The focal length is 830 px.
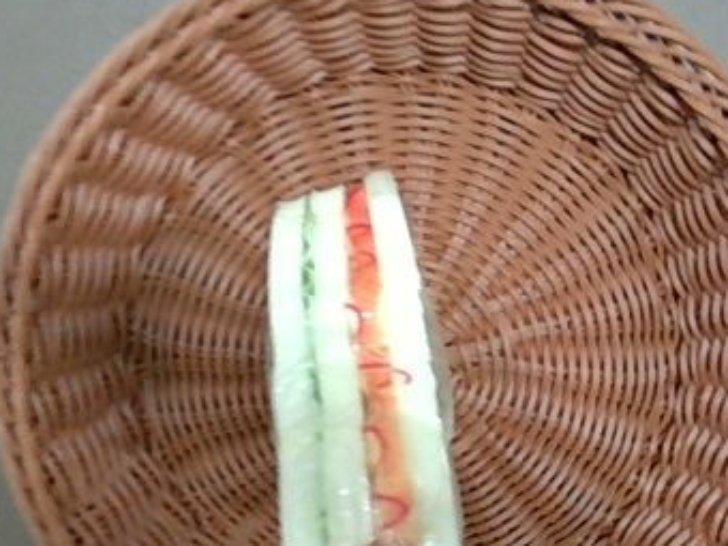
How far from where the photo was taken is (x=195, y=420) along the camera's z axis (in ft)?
1.086

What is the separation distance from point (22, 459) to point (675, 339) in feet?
0.822

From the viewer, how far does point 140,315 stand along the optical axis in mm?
329

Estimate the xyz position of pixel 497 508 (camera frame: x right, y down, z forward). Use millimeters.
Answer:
(54, 96, 328)

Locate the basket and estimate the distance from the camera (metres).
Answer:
(643, 262), 0.321 metres

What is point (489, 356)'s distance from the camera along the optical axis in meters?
0.323

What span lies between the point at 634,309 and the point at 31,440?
229 mm

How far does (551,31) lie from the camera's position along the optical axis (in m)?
0.284

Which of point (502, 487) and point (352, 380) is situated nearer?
point (352, 380)

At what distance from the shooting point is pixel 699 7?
32.7cm

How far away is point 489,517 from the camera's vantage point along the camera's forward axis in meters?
0.329

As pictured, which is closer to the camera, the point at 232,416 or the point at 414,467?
the point at 414,467

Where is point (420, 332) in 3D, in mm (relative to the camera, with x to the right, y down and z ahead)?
(17, 19, 252)

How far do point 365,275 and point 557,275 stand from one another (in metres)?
0.092

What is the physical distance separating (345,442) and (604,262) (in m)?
0.140

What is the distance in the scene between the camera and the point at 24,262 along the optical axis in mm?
286

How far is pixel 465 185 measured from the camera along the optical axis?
0.320 meters
